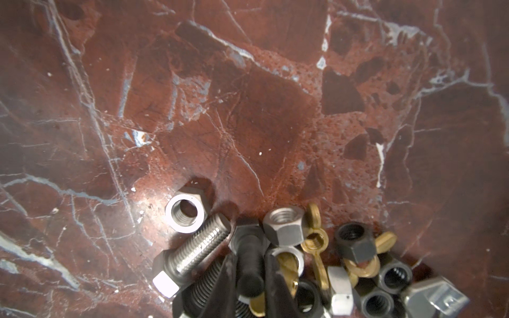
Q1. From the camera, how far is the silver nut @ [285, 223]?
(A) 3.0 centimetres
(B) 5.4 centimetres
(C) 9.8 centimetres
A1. (C) 9.8 centimetres

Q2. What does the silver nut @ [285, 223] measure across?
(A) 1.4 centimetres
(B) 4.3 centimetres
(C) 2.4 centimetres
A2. (C) 2.4 centimetres

